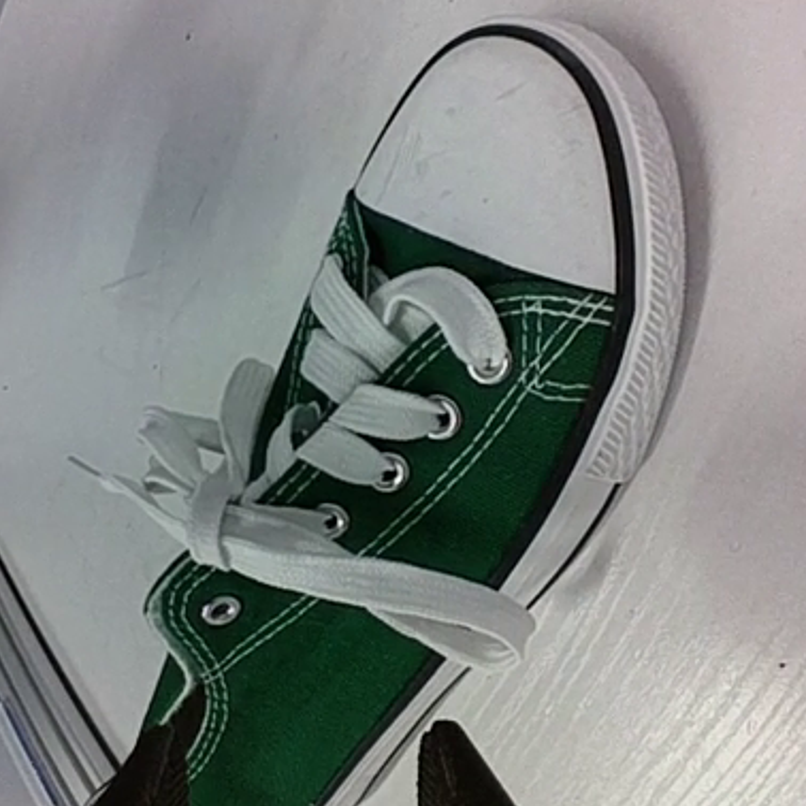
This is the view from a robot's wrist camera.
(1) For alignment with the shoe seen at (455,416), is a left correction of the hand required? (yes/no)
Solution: No.
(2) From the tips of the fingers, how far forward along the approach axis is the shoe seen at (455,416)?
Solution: 7.2 cm.
